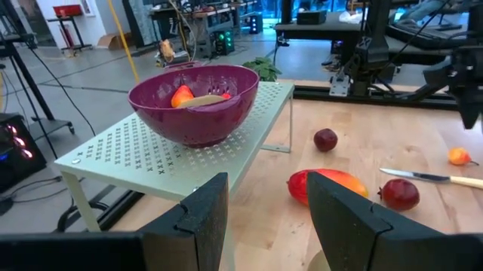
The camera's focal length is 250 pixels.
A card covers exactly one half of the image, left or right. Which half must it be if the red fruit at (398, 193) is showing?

left

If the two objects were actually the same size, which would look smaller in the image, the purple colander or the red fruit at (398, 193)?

the red fruit

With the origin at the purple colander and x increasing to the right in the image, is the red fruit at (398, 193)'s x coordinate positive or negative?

positive

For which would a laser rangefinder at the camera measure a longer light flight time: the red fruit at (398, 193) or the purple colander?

the red fruit

